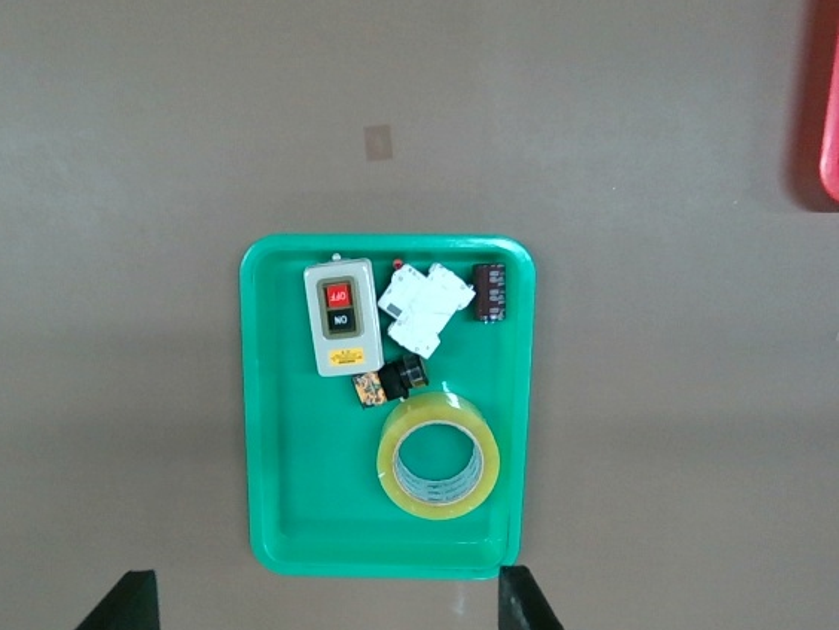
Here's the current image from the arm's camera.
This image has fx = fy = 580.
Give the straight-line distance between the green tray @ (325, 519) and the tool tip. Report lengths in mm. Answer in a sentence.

The gap from the gripper tips to the green tray @ (325, 519) is around 439 mm.

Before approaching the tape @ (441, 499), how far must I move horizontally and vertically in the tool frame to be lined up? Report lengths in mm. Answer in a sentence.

To center the tape @ (441, 499) on the tool axis, the gripper moves 78 mm right and 99 mm down.

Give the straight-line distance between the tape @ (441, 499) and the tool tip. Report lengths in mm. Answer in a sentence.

The gap from the gripper tips to the tape @ (441, 499) is around 386 mm.

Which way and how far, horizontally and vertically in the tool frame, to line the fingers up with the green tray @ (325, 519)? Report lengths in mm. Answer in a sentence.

The alignment correction needed for the green tray @ (325, 519) in the gripper's frame is 34 mm left and 136 mm down.

